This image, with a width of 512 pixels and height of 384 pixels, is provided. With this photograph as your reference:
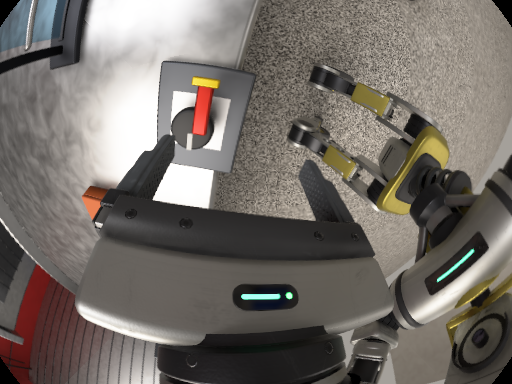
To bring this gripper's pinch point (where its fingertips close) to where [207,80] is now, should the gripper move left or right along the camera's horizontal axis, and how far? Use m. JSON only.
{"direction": "left", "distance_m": 0.030}

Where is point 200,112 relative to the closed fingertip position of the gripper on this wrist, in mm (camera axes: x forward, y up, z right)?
(11, 47, -41)

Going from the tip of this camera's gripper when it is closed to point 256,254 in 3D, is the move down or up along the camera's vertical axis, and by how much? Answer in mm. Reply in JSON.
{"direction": "down", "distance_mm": 50}

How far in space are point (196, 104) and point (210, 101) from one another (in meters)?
0.014

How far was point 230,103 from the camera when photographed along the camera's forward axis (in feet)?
0.674

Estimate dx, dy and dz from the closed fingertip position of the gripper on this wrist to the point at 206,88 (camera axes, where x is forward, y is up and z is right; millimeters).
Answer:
(-4, 65, -33)

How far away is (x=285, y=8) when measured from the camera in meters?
0.621

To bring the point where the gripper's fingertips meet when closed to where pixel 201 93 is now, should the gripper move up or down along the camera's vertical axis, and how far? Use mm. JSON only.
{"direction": "up", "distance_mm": 61}

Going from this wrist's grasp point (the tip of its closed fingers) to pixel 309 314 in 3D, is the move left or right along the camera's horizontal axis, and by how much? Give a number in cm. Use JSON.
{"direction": "right", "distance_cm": 2.8}

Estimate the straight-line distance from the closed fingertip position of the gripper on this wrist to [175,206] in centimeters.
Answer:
9.6

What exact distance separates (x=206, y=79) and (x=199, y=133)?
0.057 metres

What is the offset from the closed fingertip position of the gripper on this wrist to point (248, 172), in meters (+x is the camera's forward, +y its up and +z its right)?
(1.174, 0.111, -0.042)

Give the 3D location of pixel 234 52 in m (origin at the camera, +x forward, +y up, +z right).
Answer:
(0.174, 0.167, -0.026)

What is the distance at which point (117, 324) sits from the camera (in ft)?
0.089

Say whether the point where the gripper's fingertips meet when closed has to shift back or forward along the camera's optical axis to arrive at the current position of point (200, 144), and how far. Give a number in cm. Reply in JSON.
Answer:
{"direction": "forward", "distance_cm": 5.4}

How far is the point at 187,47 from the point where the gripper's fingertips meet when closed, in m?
0.163

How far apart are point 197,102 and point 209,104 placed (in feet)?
0.039

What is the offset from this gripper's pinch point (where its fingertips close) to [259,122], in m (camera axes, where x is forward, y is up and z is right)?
(0.933, 0.401, 0.034)

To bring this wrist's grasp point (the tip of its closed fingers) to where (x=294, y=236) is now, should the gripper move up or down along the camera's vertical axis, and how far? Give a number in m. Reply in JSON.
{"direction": "down", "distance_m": 0.046}

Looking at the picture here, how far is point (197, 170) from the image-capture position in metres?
0.283
